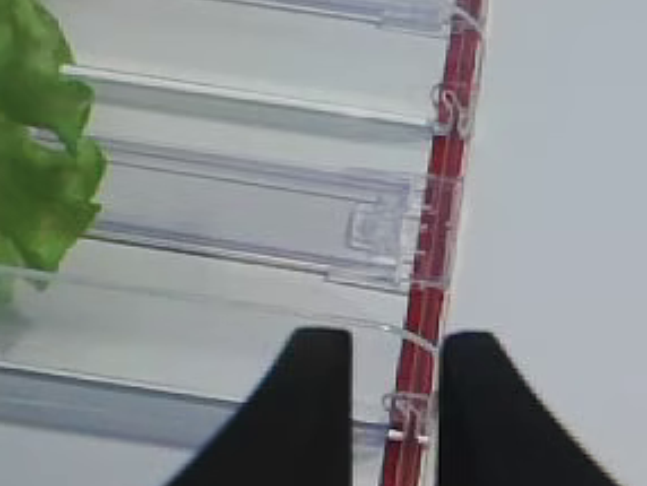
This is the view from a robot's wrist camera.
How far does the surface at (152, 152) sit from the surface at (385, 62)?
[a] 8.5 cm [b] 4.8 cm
a
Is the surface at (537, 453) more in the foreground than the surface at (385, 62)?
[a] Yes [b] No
a
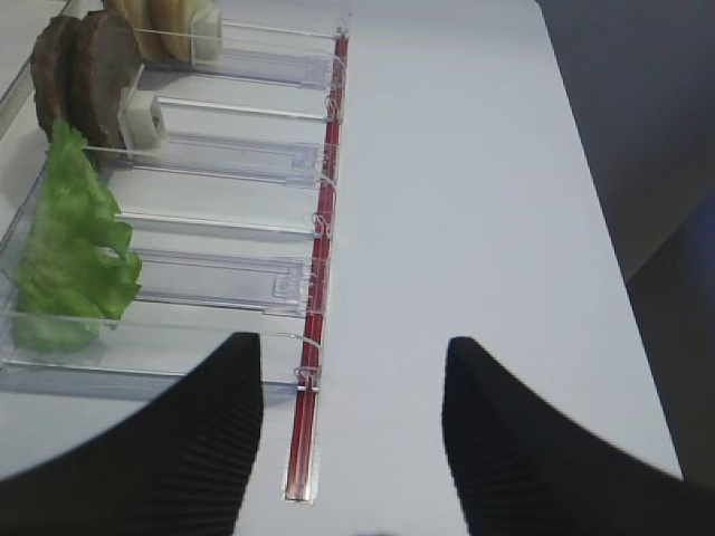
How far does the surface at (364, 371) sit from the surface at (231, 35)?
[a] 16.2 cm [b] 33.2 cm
b
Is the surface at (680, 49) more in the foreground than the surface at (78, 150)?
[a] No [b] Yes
a
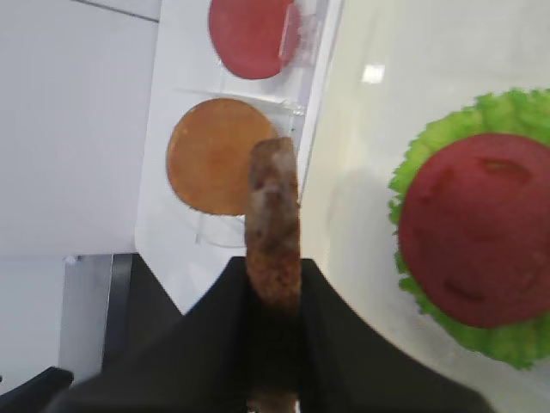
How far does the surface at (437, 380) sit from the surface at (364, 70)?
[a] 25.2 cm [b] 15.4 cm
a
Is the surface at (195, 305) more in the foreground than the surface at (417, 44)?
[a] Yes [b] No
a
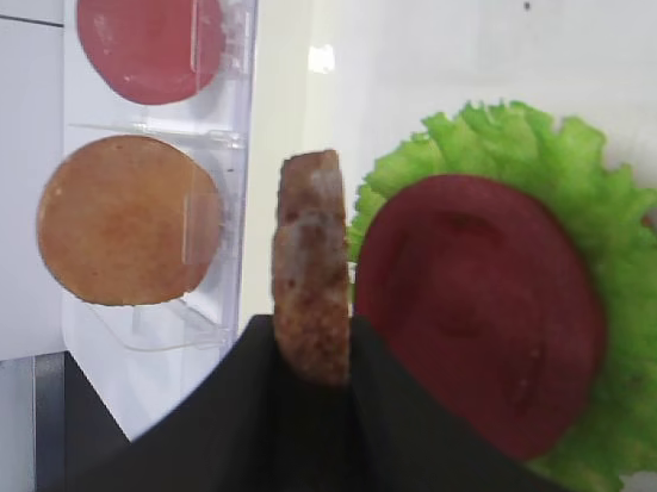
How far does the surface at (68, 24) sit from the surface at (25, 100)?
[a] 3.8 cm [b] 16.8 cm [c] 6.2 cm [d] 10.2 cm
d
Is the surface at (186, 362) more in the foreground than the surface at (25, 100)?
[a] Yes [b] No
a
